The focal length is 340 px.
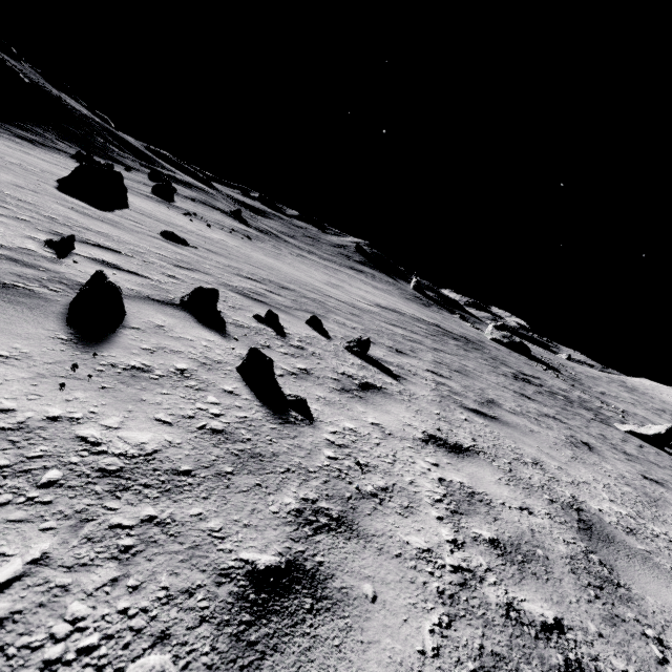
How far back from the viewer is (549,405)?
11.2 m

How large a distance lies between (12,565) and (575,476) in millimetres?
4877

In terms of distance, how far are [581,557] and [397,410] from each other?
5.60ft

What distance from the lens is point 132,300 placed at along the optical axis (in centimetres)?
304

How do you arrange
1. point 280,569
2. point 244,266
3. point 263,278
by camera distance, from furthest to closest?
point 244,266 > point 263,278 > point 280,569

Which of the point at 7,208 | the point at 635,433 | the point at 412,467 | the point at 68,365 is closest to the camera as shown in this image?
the point at 68,365

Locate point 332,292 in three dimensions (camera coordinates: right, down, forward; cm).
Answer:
(-18, -210, 1619)

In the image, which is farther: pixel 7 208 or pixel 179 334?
pixel 7 208

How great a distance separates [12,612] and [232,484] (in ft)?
2.29

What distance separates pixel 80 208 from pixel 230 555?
9.03 meters

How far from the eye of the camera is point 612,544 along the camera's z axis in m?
2.44

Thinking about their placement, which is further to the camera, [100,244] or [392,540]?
[100,244]

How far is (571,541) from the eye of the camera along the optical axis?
2199 mm

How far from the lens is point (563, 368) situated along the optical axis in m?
52.6

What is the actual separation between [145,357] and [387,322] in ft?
40.4

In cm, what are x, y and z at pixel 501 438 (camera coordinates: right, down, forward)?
(204, 126, 415)

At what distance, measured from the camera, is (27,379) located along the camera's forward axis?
4.74 ft

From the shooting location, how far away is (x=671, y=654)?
1.51 metres

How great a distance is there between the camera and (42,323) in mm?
1954

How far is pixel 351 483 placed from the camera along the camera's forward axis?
68.3 inches

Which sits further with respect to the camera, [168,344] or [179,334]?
[179,334]

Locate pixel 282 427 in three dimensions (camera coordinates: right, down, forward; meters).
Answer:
(-0.32, 0.55, 2.00)

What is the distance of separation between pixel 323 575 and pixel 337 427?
1.21 m
